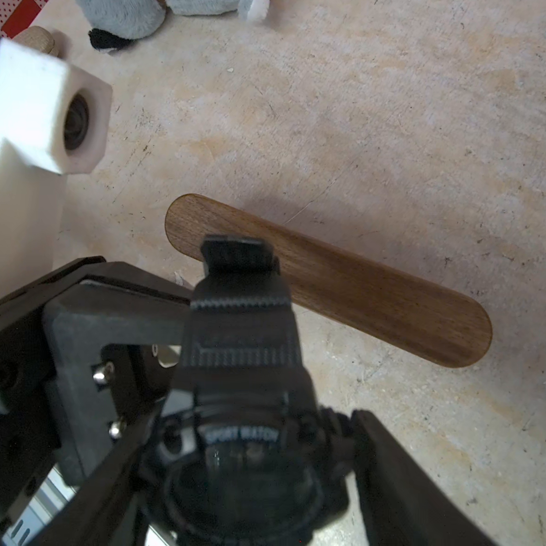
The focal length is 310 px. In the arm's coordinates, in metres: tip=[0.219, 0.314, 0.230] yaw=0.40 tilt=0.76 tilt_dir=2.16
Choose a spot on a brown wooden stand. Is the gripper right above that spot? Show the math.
Brown wooden stand: pixel (358, 287)
Spot straight below the gripper: (253, 440)
Error right in the image: about 0.054 m
Error up in the image: about 0.069 m
Image right, in the arm's axes = (cos(yaw), sin(yaw)) = (cos(0.40), sin(0.40)) = (0.921, 0.389)
Image up, in the arm's axes = (-sin(yaw), cos(yaw)) = (-0.389, 0.921)
Move = error right * image right + error up * image up = 0.054 * (0.921, 0.389) + 0.069 * (-0.389, 0.921) = (0.023, 0.085) m
New position = tip + move = (0.219, 0.314) + (0.023, 0.085) = (0.242, 0.399) m
Length of the move = sqrt(0.023^2 + 0.085^2) = 0.088 m
Lined up (within 0.02 m)? 0.088 >= 0.02, so no
